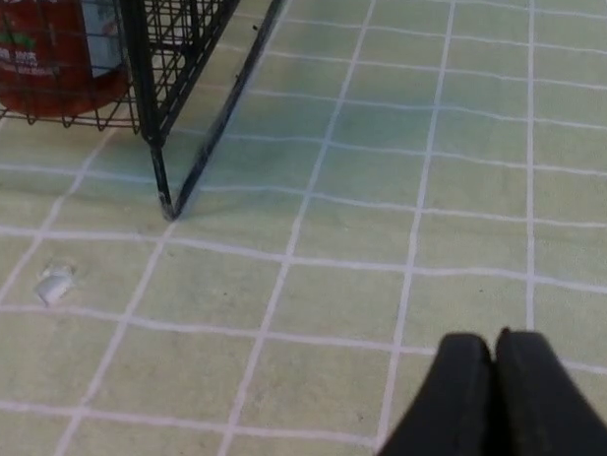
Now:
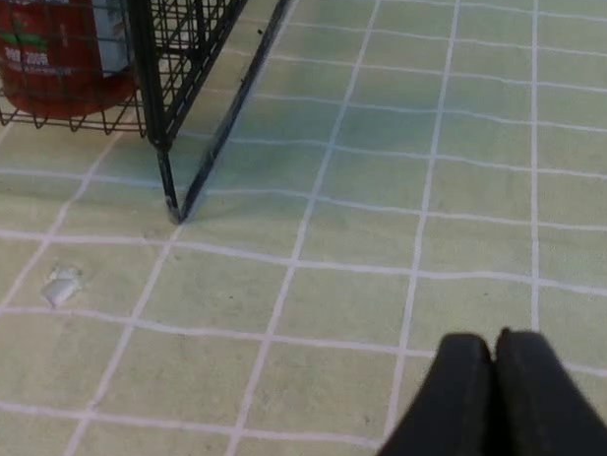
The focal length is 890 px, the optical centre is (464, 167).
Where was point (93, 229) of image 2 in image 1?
[87, 226]
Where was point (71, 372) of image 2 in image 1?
[63, 369]
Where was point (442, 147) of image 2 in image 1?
[438, 143]
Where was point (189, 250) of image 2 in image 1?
[183, 247]
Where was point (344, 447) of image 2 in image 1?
[338, 444]
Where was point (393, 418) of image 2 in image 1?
[387, 415]
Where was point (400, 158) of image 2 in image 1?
[396, 154]
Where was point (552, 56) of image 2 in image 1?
[548, 53]
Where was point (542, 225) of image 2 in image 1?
[538, 221]
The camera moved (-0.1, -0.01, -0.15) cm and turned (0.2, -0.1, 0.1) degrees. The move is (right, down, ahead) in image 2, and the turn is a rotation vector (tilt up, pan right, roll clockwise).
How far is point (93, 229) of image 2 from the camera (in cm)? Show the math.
Same point in image 1: (87, 226)
Lens distortion: small
Without the rotation = (87, 226) rotated by (-0.2, 0.1, -0.1) degrees = (89, 230)
Shift in x = 89 − 93 = -4 px, too small to triangulate
Depth by eye ≈ 37.0 cm
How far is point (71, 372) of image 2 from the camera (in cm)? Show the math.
Same point in image 1: (63, 369)
Lens distortion: small
Without the rotation = (63, 369) rotated by (-0.2, 0.1, -0.1) degrees = (65, 373)
Shift in x = 65 − 71 = -6 px, too small to triangulate
Depth by eye ≈ 31.1 cm
